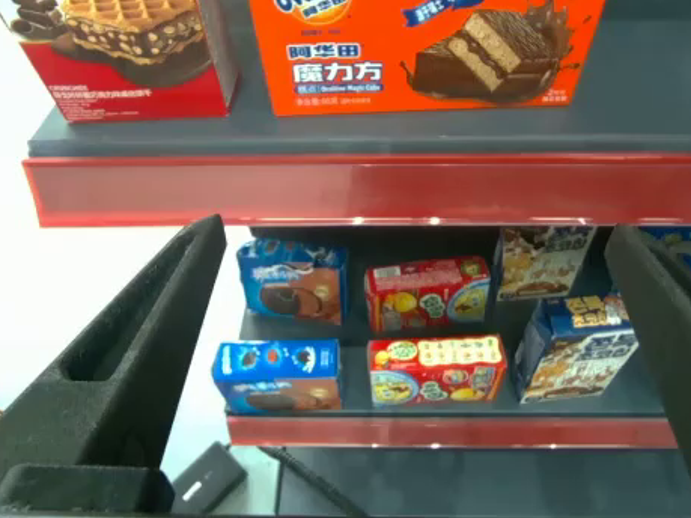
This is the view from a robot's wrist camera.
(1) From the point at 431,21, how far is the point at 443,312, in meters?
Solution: ~0.30 m
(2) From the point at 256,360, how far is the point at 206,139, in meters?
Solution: ~0.25 m
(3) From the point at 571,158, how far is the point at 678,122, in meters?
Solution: ~0.05 m
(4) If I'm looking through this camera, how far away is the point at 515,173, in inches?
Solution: ~8 in
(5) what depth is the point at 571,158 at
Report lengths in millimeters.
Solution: ~196 mm
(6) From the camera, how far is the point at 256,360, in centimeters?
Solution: ~41 cm
